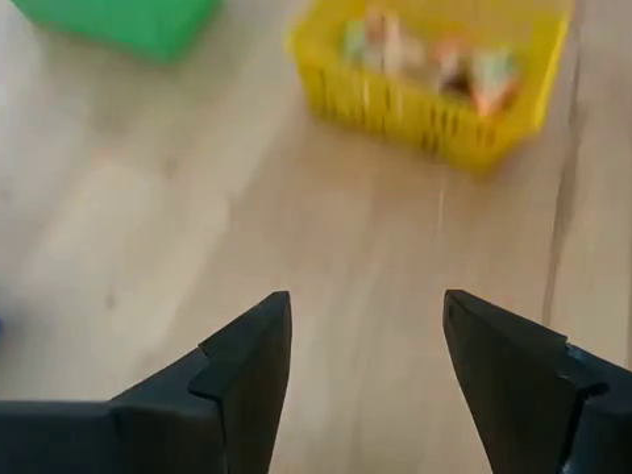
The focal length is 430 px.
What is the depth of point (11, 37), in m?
0.314
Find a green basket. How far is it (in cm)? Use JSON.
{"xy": [154, 26], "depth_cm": 28.2}
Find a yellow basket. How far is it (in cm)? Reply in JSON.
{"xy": [379, 104], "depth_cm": 25.5}
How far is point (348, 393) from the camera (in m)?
0.212
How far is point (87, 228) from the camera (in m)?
0.247
